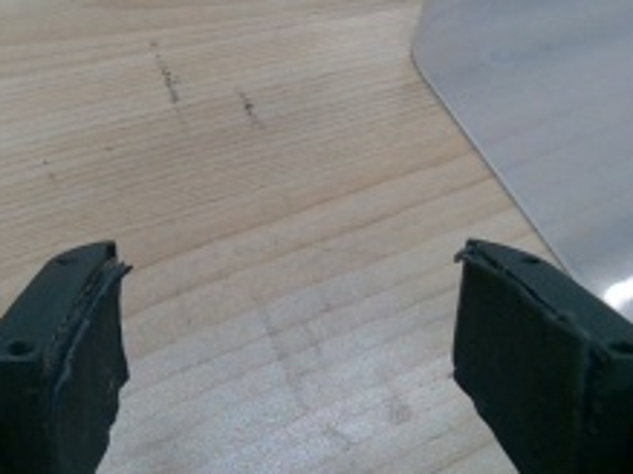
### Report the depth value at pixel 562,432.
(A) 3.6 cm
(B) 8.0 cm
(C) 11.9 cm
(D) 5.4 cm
(B)

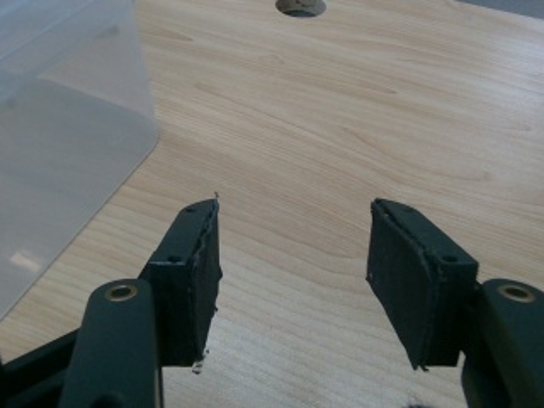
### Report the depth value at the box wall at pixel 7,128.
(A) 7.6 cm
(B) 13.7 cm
(B)

